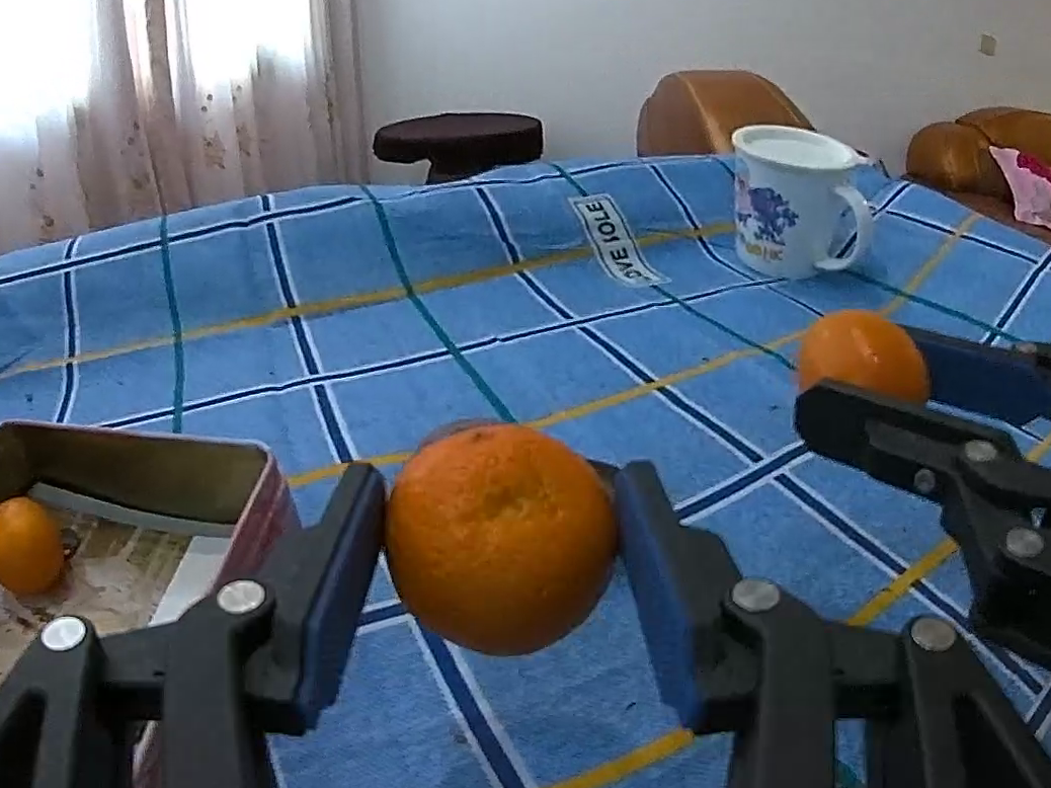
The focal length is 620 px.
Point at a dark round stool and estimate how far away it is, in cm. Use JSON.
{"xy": [457, 142], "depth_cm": 197.7}
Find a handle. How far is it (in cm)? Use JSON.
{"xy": [851, 197], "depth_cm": 37.3}
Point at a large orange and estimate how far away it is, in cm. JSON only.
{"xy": [502, 526], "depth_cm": 10.1}
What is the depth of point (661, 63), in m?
2.29
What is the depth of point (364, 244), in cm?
40.6
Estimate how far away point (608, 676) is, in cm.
16.2
